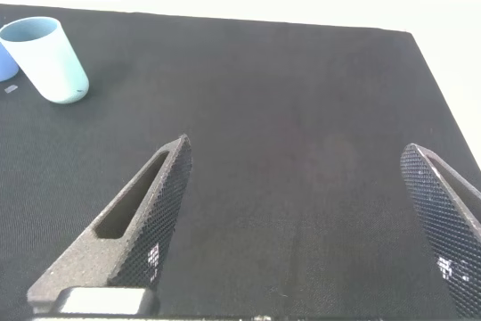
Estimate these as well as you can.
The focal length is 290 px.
Operator: How wide do my fingers need to spread to hold the mint cup at 44,60? Answer in centimetres. Number only.
Robot: 7.4
